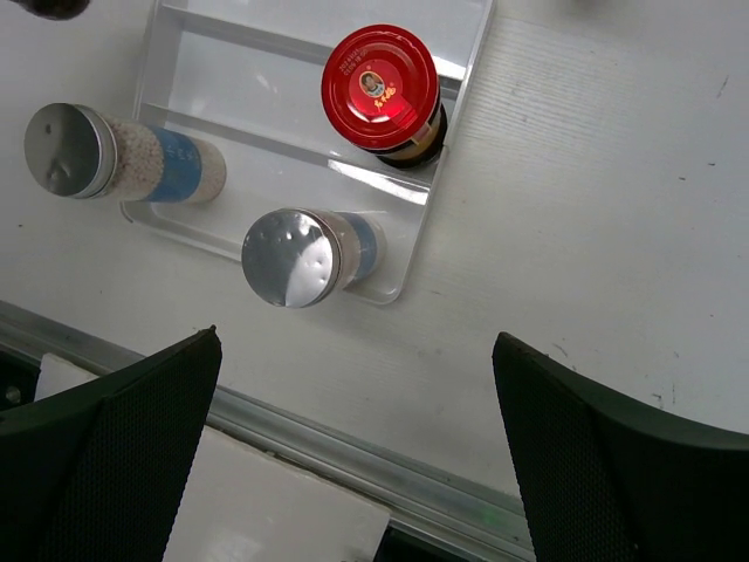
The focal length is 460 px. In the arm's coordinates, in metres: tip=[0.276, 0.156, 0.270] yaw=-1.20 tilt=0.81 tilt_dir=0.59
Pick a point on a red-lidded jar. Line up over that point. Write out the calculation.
Red-lidded jar: pixel (380, 81)
Spot straight below the gripper: (434, 277)
Gap right in the image ~ -0.018 m
Gap up in the image ~ 0.120 m
Image right, in the arm's axes = (cos(yaw), sin(yaw)) = (cos(-1.20), sin(-1.20)) = (0.362, -0.932)
Image up, in the arm's axes = (-sin(yaw), cos(yaw)) = (0.932, 0.362)
Move = gap right * image right + gap up * image up = -0.018 * (0.362, -0.932) + 0.120 * (0.932, 0.362) = (0.105, 0.060) m
New position = tip + move = (0.276, 0.156) + (0.105, 0.060) = (0.381, 0.216) m
Length of the move = sqrt(0.105**2 + 0.060**2) = 0.121 m
Lined up already (within 0.02 m)? 0.121 >= 0.02, so no
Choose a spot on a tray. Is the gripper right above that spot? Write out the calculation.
Tray: pixel (232, 69)
Spot straight below the gripper: (434, 277)
Gap right in the image ~ -0.182 m
Gap up in the image ~ 0.183 m
Image right, in the arm's axes = (cos(yaw), sin(yaw)) = (cos(-1.20), sin(-1.20)) = (0.362, -0.932)
Image up, in the arm's axes = (-sin(yaw), cos(yaw)) = (0.932, 0.362)
Move = gap right * image right + gap up * image up = -0.182 * (0.362, -0.932) + 0.183 * (0.932, 0.362) = (0.105, 0.236) m
New position = tip + move = (0.276, 0.156) + (0.105, 0.236) = (0.381, 0.392) m
Length of the move = sqrt(0.105**2 + 0.236**2) = 0.258 m
Lined up (within 0.02 m)? 0.258 >= 0.02, so no
